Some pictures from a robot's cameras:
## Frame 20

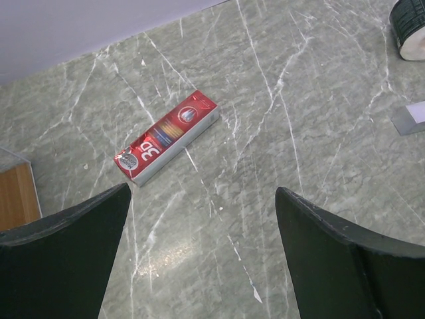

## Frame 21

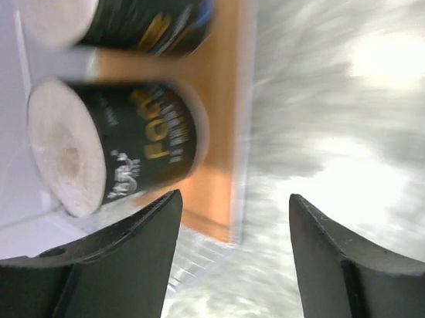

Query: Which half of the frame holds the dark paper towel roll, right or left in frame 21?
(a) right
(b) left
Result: b
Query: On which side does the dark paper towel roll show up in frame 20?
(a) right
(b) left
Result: a
